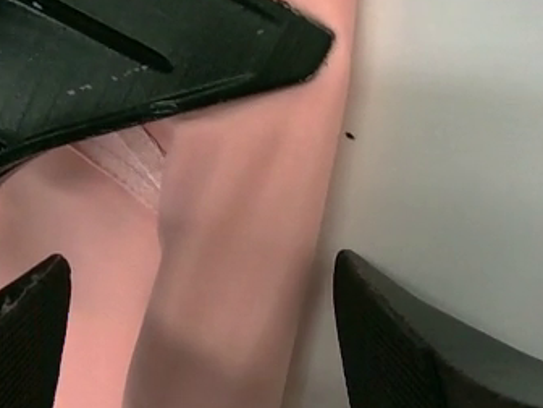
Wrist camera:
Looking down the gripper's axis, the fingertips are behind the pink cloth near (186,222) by 12 mm.
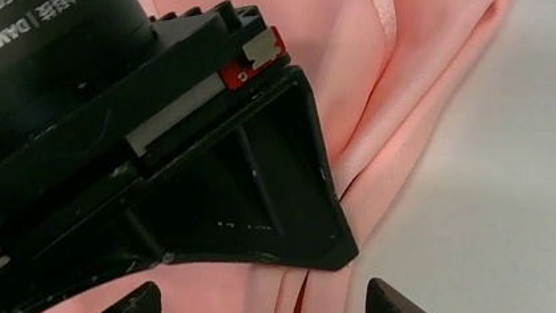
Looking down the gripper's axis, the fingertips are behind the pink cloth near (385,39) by 100 mm.
